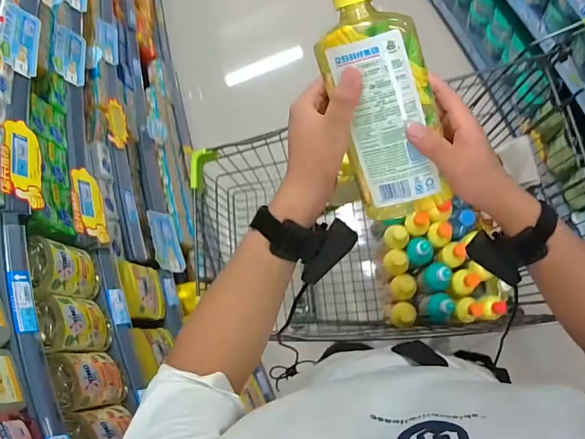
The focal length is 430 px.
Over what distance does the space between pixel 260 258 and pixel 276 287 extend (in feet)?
0.118

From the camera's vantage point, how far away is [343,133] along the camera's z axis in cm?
36.1

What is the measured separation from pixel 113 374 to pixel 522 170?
0.922 m

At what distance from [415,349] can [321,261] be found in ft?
0.757

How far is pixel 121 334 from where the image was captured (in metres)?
0.844

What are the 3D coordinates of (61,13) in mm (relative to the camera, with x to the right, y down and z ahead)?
(-692, -562, 997)

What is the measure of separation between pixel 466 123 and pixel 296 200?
175 mm

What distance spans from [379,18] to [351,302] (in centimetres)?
158.5

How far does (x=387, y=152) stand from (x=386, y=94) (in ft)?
0.170

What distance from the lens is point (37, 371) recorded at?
546 millimetres

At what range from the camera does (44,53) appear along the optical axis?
0.903 meters

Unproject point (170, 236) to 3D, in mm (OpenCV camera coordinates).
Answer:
(-382, 60, 1295)

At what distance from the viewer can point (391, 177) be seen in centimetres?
37.7

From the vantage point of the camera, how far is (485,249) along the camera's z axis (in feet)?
1.370

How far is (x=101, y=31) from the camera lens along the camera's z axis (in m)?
1.249

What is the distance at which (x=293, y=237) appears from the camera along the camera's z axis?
0.400m

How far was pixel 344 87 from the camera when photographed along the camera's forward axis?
1.134 feet

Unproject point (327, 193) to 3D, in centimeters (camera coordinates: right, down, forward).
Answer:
(3.2, -2.4, 39.0)
